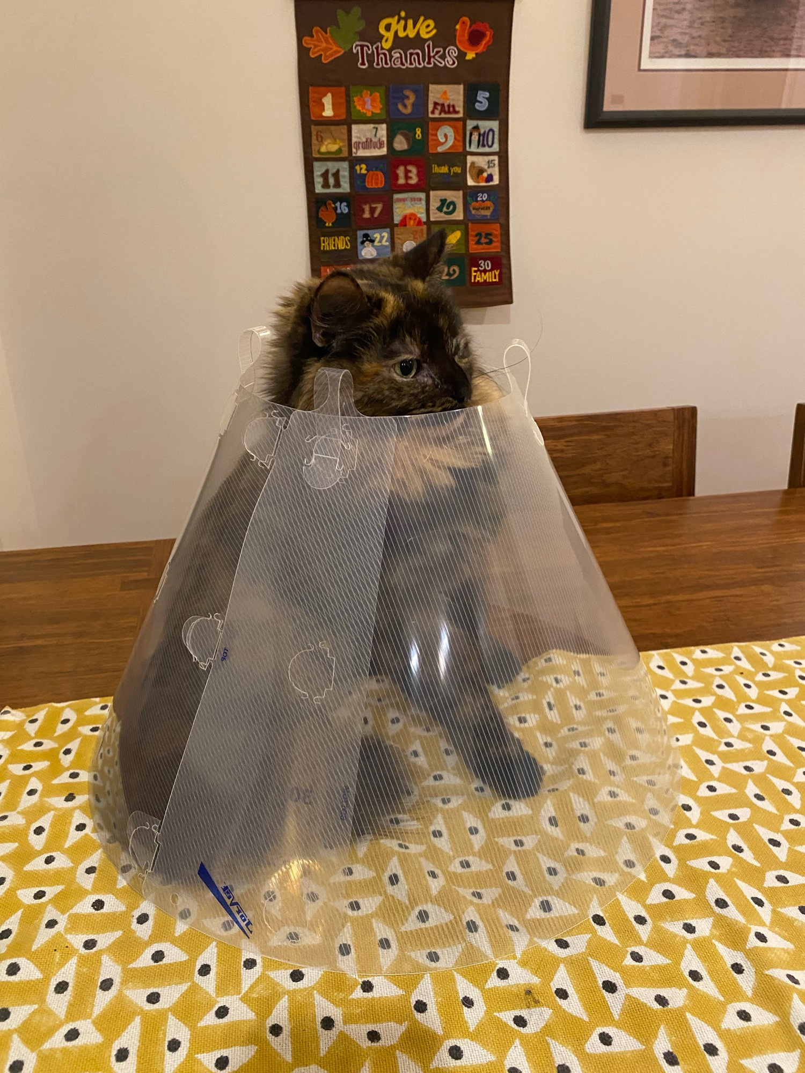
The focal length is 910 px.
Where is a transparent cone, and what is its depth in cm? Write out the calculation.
Position in the image: (383, 699)
Endpoints: (344, 373), (400, 970)
Size in pixels = √((400 − 344)² + (970 − 373)²) = 600 px
Real size ≈ 32.6 cm
Distance = focal length × real size ÷ size in pixels = 910 × 32.6 ÷ 600 = 49.4 cm
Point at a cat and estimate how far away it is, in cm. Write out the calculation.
Position in the image: (418, 539)
Endpoints: (354, 831), (431, 235)
Size in pixels = √((431 − 354)² + (831 − 235)²) = 601 px
Real size ≈ 34.5 cm
Distance = focal length × real size ÷ size in pixels = 910 × 34.5 ÷ 601 = 52.2 cm
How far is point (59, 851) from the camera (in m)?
0.529
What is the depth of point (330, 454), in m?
0.491
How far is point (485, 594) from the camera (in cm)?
50.0
